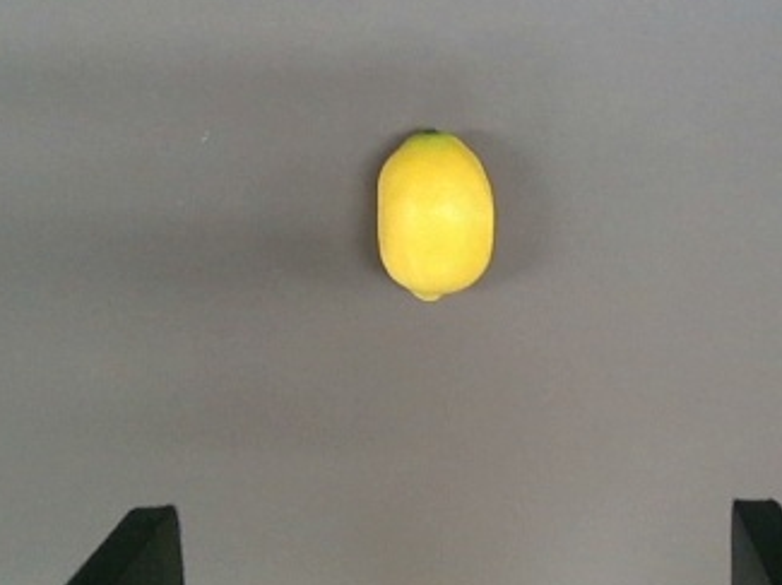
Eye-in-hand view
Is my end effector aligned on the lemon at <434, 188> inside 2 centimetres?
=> No
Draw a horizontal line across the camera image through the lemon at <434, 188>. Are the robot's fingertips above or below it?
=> Below
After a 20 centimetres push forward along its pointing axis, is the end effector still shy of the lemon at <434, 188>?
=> Yes
